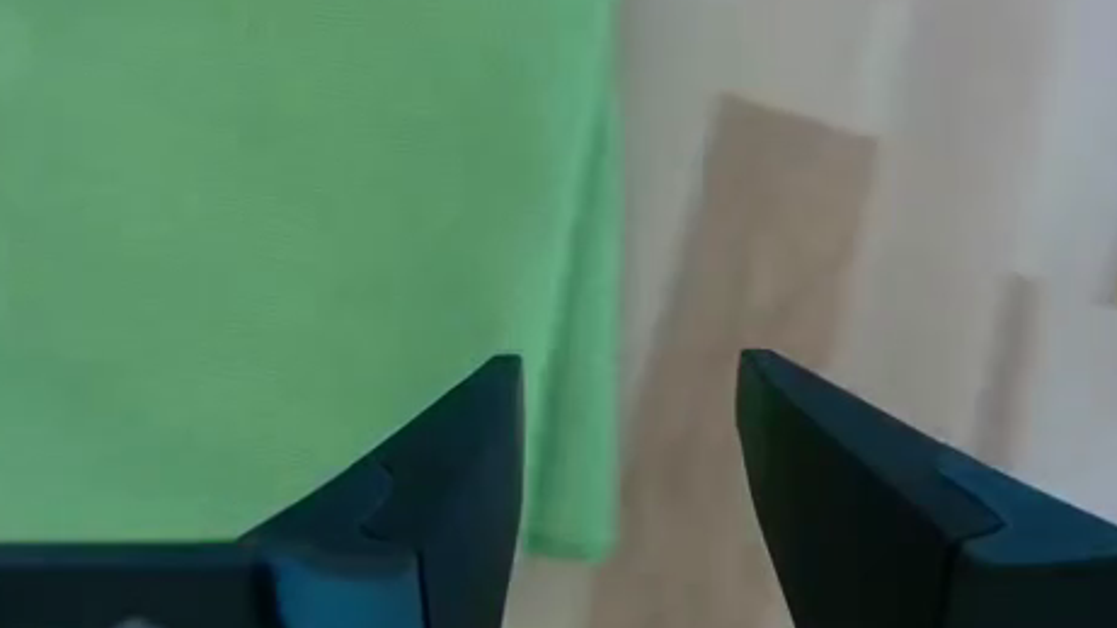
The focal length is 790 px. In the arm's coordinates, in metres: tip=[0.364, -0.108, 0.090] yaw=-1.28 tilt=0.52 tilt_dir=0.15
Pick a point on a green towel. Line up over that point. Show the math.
Green towel: pixel (291, 190)
Spot straight below the gripper: (571, 387)
Error right in the picture ≈ -0.068 m
Error up in the picture ≈ 0.048 m
Picture right, in the arm's axes = (cos(yaw), sin(yaw)) = (cos(-1.28), sin(-1.28)) = (0.287, -0.958)
Picture up, in the arm's axes = (-sin(yaw), cos(yaw)) = (0.958, 0.287)
Move = error right * picture right + error up * picture up = -0.068 * (0.287, -0.958) + 0.048 * (0.958, 0.287) = (0.026, 0.079) m
New position = tip + move = (0.364, -0.108) + (0.026, 0.079) = (0.390, -0.029) m
Length of the move = sqrt(0.026^2 + 0.079^2) = 0.083 m
Lined up already (within 0.02 m)? 0.083 >= 0.02, so no
